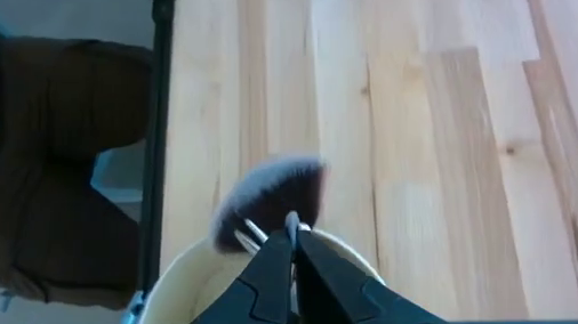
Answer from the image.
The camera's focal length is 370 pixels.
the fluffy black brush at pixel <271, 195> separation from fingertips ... 8 cm
